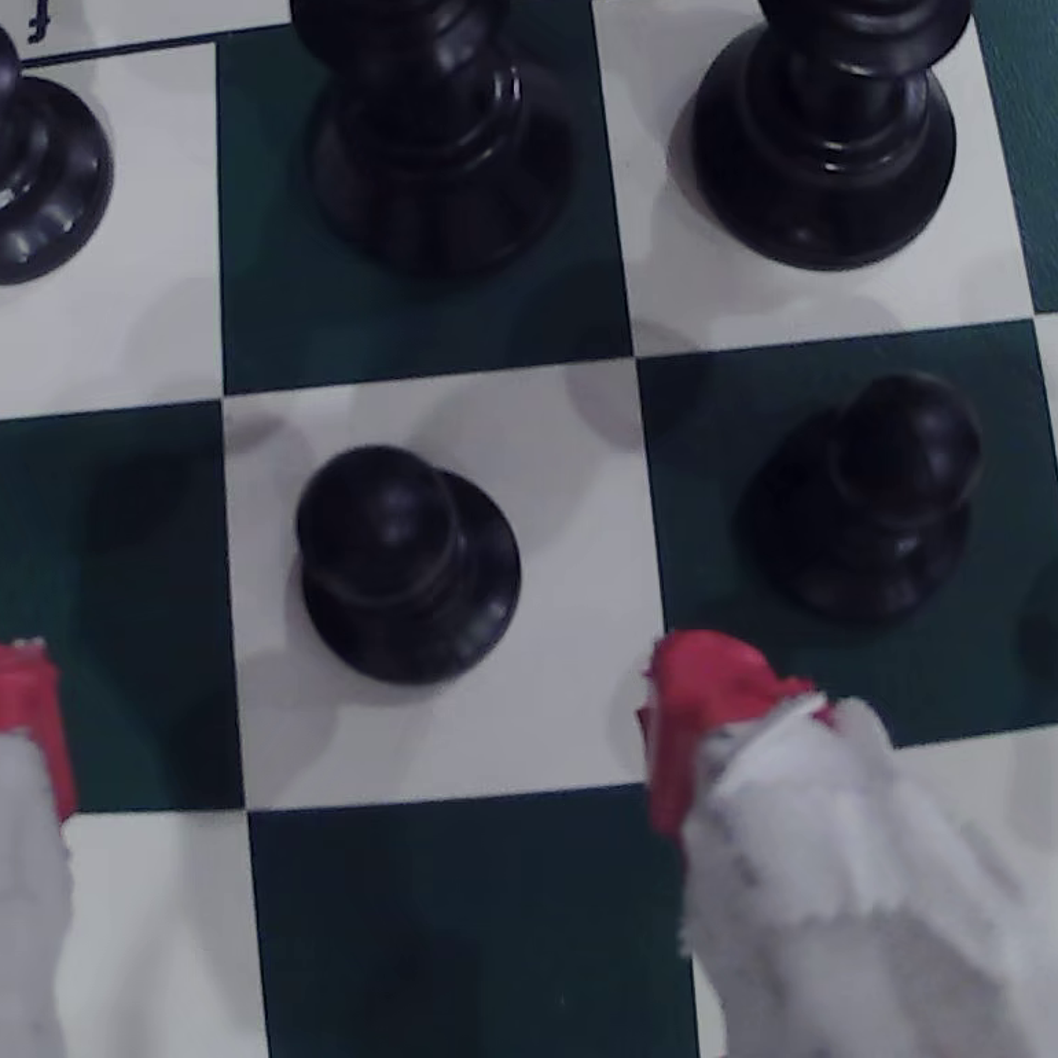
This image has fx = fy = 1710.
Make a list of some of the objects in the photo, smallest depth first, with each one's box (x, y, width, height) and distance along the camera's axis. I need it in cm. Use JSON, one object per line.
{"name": "black chess pawn", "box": [294, 445, 227, 241], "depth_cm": 12.0}
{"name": "black chess pawn", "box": [738, 374, 244, 251], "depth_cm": 12.1}

